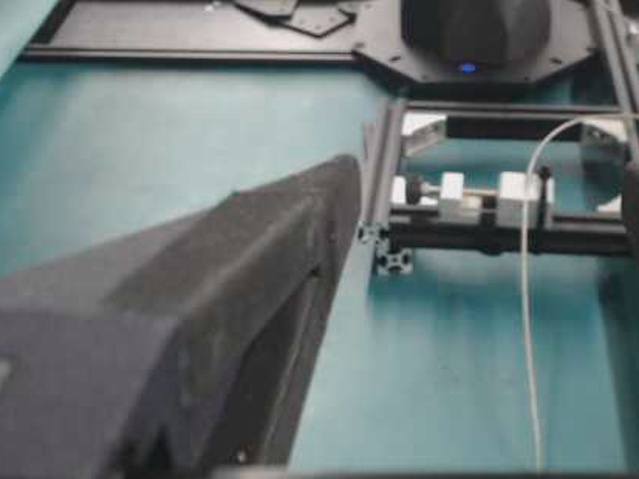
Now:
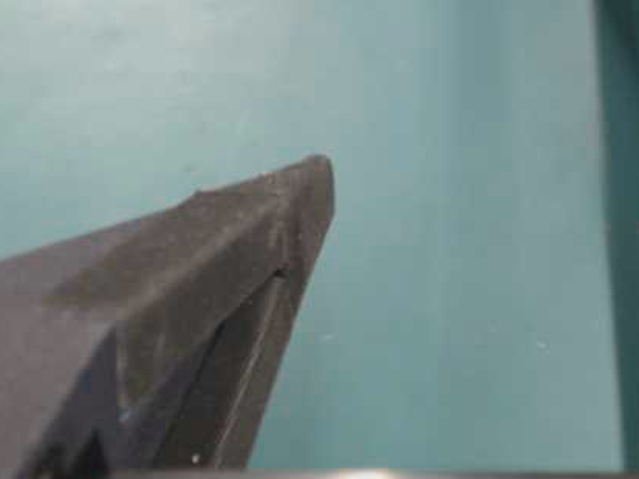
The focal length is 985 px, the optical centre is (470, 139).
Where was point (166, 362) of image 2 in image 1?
on the gripper
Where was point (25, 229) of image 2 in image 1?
out of view
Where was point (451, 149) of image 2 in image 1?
out of view
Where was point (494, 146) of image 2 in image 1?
out of view
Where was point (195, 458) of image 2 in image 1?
on the gripper
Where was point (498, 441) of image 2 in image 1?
out of view
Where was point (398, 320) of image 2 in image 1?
out of view
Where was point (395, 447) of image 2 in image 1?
out of view
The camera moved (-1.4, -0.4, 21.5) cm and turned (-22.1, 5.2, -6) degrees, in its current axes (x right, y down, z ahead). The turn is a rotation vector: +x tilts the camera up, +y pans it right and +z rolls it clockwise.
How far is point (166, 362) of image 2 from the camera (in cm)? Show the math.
In image 1: it moves with the camera, so can't triangulate
Estimated depth ≈ 10.1 cm
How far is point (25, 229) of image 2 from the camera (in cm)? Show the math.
In image 1: out of view, so can't triangulate
Estimated depth ≈ 22.9 cm
